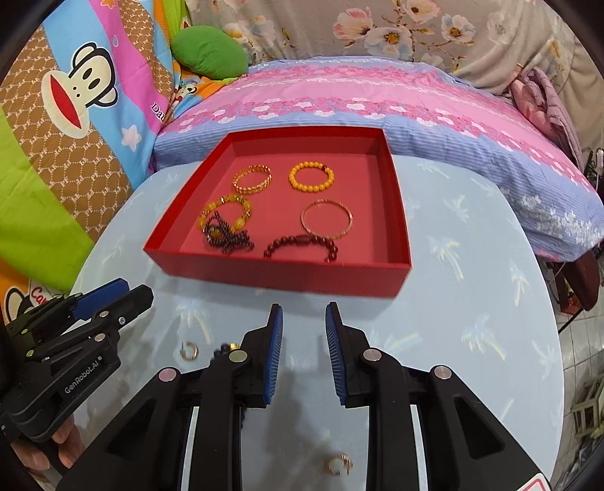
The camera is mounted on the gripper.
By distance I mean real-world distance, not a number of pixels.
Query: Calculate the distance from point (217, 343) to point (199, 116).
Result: roughly 0.526 m
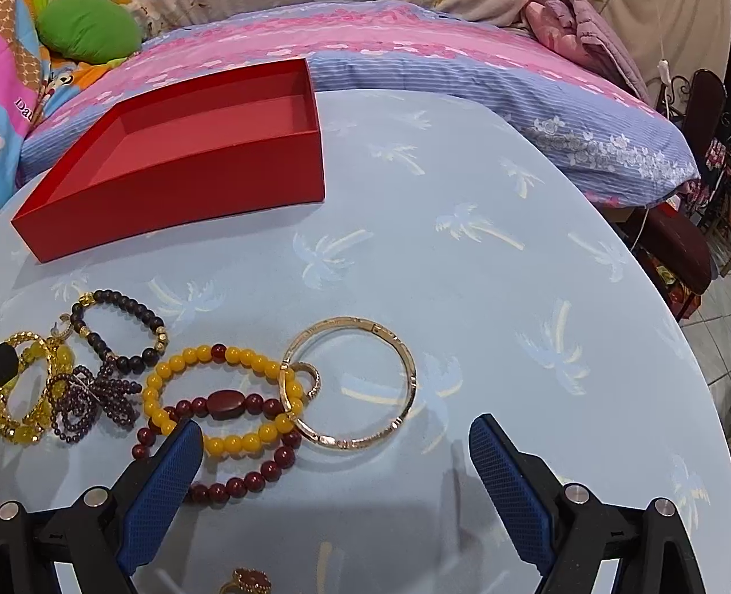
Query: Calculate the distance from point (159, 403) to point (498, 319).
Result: roughly 0.166 m
